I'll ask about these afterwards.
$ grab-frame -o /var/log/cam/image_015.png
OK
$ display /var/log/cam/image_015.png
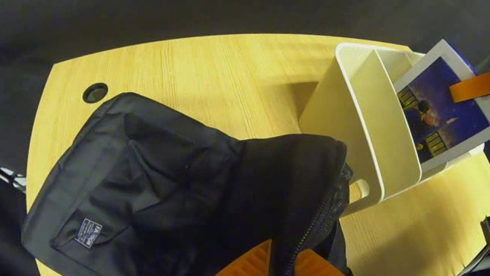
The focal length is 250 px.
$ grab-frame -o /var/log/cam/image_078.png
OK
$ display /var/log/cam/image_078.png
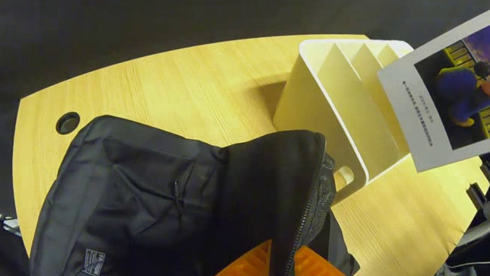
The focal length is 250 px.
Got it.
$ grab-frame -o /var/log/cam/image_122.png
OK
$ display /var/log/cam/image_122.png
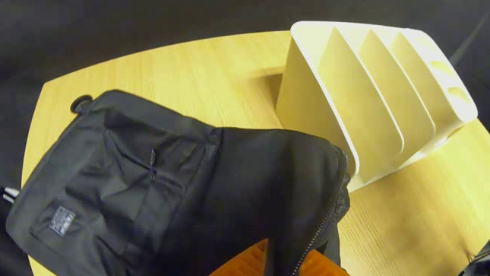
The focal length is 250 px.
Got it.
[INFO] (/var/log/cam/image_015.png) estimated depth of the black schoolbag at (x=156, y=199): 31.7cm
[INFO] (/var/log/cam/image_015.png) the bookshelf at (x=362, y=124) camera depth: 27.4cm
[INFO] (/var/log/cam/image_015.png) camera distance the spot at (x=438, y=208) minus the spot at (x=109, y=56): -9.2cm
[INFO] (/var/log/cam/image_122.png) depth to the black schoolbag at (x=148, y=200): 30.8cm
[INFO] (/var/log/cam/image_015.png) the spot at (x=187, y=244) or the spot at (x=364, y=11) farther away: the spot at (x=364, y=11)
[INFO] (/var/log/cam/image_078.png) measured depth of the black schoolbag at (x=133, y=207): 30.7cm
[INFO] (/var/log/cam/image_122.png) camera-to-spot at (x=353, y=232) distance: 33.4cm
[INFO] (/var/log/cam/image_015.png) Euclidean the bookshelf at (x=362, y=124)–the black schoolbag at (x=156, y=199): 29.7cm
